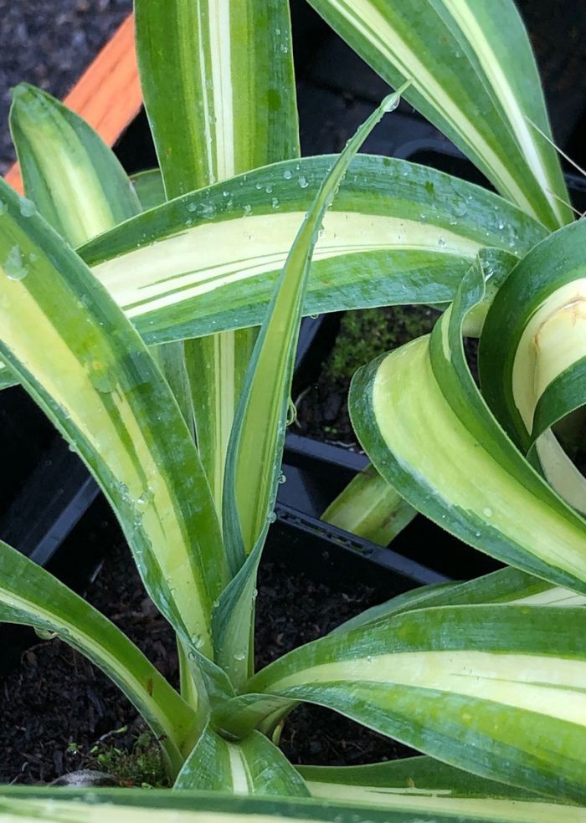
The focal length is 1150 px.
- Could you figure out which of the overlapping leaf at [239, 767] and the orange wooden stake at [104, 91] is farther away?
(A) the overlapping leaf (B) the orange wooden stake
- (B)
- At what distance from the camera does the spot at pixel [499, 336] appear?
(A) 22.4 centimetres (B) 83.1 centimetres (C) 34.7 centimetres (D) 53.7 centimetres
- (C)
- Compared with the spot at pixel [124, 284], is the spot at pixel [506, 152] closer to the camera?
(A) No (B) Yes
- (A)
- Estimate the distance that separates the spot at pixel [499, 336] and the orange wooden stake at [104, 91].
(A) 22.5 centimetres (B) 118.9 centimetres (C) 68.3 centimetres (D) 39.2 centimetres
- (A)
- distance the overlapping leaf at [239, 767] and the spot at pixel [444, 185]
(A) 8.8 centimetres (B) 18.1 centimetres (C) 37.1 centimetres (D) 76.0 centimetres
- (B)
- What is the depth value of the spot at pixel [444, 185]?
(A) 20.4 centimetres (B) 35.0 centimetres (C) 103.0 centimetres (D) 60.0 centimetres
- (B)
